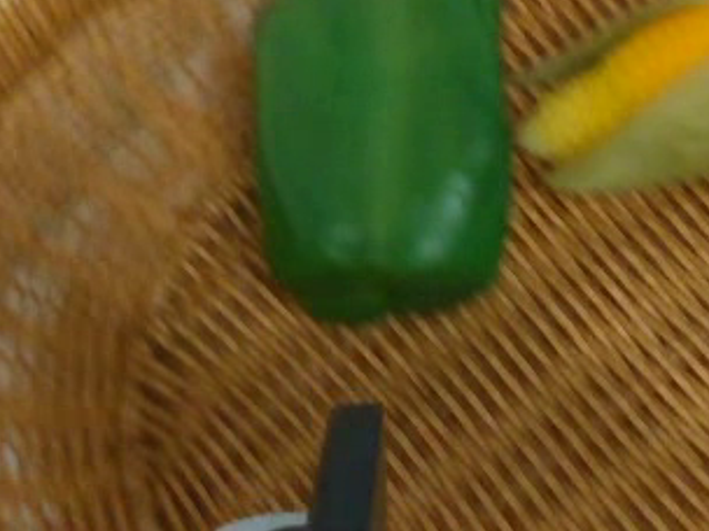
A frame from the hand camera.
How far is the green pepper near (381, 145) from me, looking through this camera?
Somewhere near 31.4 cm.
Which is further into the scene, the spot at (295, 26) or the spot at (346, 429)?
The spot at (295, 26), I'd say.
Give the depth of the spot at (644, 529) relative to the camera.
Approximately 33.9 cm.
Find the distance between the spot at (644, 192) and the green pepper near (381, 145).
Around 8.6 cm.
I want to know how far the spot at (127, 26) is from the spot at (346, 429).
It comes to 21.4 cm.
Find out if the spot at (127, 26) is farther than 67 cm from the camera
No
